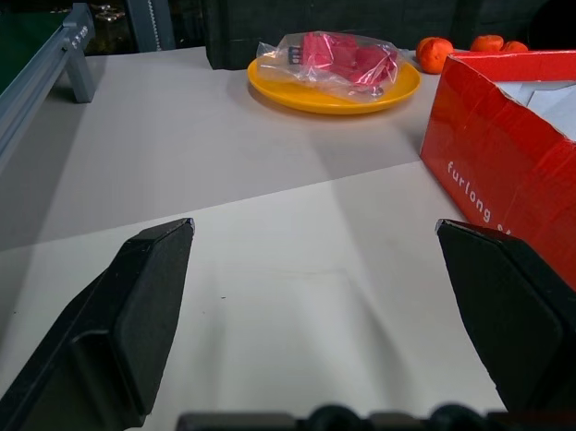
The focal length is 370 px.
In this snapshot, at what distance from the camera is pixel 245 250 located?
215 millimetres

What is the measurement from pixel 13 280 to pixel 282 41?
334 millimetres

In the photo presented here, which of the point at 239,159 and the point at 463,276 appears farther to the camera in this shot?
the point at 239,159

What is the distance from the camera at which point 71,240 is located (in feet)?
0.708

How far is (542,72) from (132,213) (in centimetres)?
29.7

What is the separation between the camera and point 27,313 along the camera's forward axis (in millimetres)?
176

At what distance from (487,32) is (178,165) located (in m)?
0.503

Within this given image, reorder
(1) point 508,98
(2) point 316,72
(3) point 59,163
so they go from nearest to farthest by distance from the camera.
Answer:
(1) point 508,98
(3) point 59,163
(2) point 316,72

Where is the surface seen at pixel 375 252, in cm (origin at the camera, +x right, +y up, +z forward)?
(5.2, -2.2, 21.6)

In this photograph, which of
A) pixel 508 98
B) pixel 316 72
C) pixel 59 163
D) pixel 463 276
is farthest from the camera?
pixel 316 72

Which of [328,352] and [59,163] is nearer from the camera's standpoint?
[328,352]

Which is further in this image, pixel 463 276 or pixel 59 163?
pixel 59 163

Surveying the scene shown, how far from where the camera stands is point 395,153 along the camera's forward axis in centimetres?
30.7

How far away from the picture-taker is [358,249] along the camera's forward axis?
21.7cm

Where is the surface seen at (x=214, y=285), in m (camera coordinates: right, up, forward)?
(-0.039, -0.037, 0.194)

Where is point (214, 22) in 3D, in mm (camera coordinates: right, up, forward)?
(-88, 230, 429)

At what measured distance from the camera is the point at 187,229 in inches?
3.94

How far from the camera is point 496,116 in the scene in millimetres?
209

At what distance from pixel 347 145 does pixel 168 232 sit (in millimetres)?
252

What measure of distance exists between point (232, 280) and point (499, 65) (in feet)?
0.741

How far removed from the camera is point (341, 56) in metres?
0.394

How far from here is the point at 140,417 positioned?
0.223 feet

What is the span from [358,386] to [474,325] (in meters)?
0.085
